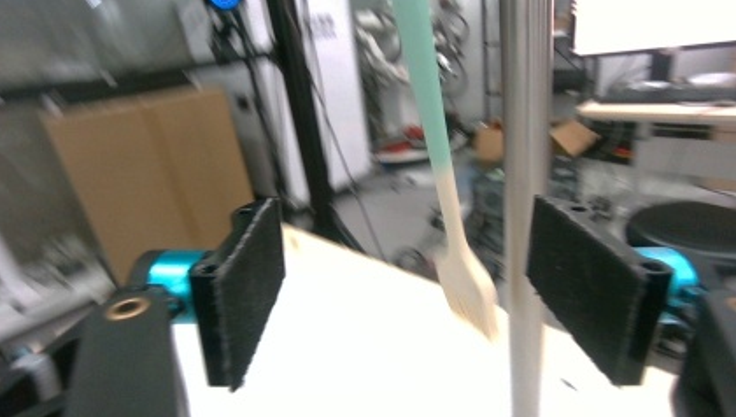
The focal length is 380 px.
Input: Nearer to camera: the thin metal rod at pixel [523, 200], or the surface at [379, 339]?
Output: The thin metal rod at pixel [523, 200] is closer to the camera.
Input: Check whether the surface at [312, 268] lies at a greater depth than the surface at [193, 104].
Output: no
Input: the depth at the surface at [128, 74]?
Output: The depth is 43.4 inches.
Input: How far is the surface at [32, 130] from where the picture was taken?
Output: Maybe 77.8 inches.
